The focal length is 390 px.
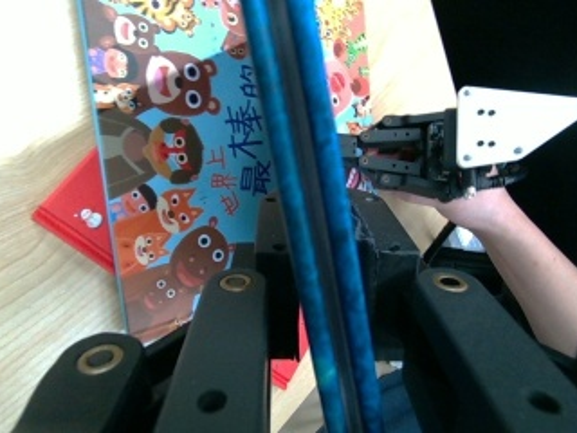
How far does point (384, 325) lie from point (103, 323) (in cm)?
23.2

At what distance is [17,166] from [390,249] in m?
0.233

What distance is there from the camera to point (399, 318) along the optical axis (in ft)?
0.272

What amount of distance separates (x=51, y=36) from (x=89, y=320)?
17.8 centimetres

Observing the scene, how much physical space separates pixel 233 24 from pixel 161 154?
11.4 cm

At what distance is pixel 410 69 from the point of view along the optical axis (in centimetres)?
45.8

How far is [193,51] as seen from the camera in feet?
0.880

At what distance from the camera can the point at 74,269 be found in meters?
0.246

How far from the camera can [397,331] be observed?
0.084m

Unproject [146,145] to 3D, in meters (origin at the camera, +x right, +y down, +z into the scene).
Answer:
(-0.092, -0.046, 0.251)

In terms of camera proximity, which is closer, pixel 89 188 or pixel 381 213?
pixel 381 213

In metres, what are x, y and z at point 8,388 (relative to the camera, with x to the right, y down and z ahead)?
(-0.166, 0.102, 0.226)

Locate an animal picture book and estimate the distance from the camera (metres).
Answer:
(168, 181), 0.261 metres

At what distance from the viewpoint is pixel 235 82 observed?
290mm

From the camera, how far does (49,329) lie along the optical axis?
0.238 metres

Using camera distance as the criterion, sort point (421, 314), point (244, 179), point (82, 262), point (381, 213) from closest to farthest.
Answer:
point (421, 314), point (381, 213), point (82, 262), point (244, 179)

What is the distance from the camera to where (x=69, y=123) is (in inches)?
9.45

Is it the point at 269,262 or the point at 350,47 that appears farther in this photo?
the point at 350,47
